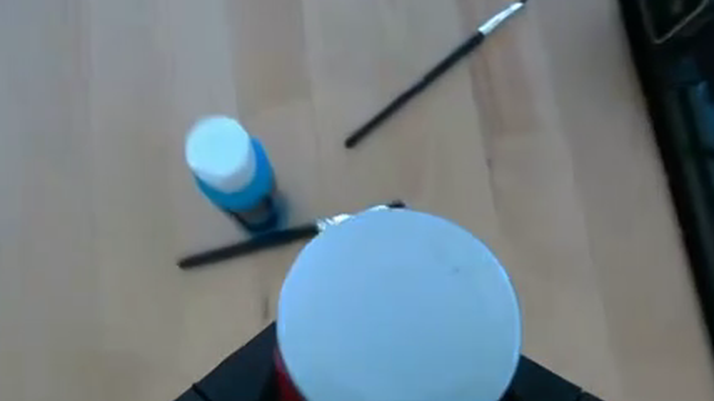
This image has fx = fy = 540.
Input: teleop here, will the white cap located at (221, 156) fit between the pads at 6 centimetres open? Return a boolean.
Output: true
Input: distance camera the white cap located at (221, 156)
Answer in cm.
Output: 21.9 centimetres
